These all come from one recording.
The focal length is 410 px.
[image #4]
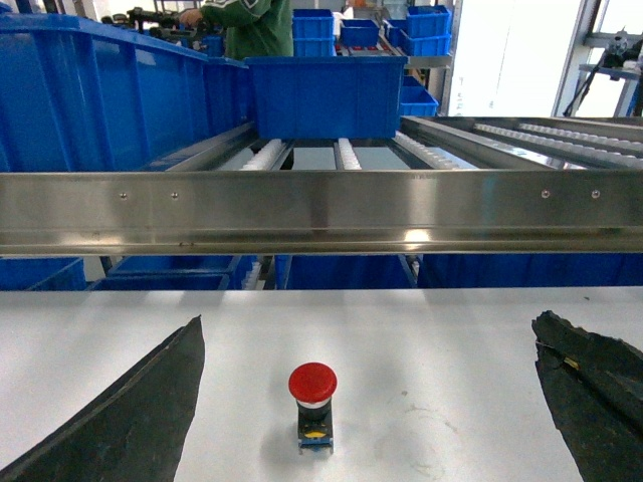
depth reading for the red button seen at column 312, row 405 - 307 millimeters
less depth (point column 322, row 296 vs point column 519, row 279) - point column 322, row 296
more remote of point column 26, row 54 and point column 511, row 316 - point column 511, row 316
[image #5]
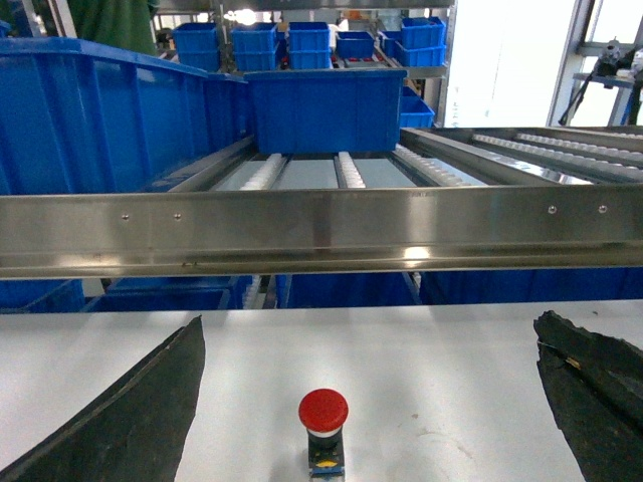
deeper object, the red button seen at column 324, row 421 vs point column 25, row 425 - point column 25, row 425
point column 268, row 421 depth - 386 millimeters
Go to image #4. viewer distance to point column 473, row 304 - 516 millimeters
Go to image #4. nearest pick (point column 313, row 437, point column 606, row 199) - point column 313, row 437
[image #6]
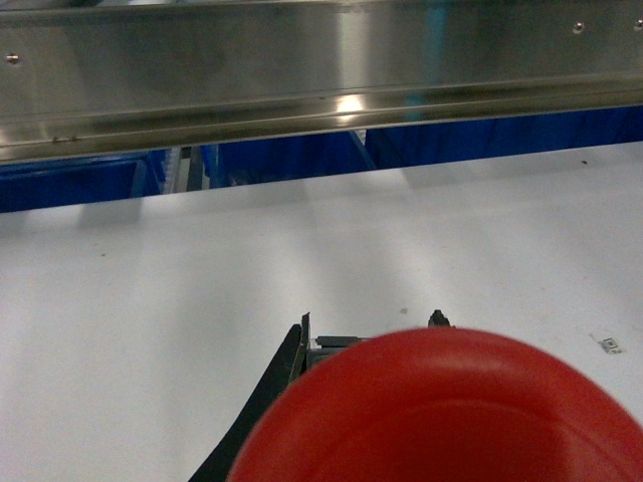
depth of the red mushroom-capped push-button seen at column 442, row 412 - 63 millimeters
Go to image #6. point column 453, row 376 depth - 65 millimeters
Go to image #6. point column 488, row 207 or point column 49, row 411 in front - point column 49, row 411
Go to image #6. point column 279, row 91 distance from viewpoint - 314 millimeters
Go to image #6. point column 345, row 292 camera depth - 334 millimeters
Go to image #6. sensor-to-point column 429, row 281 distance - 345 millimeters
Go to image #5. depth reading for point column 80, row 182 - 458 millimeters
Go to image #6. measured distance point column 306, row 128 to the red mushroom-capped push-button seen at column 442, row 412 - 302 millimeters
